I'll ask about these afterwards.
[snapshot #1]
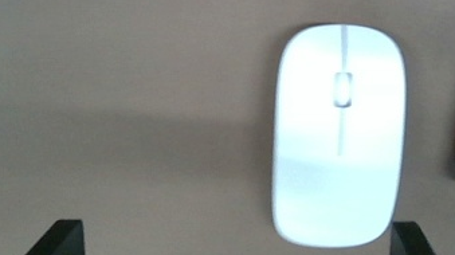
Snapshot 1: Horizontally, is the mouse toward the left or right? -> Right.
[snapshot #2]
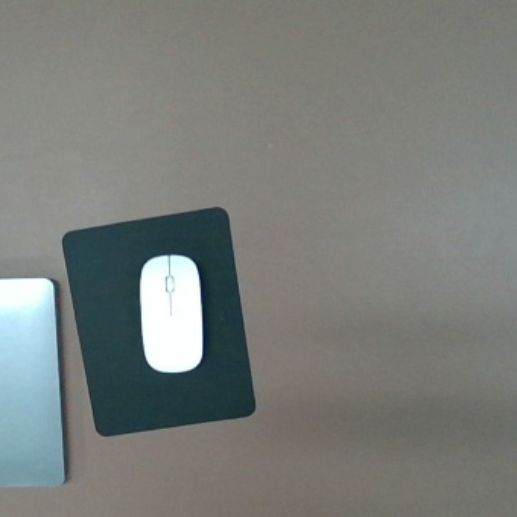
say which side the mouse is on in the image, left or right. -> Left.
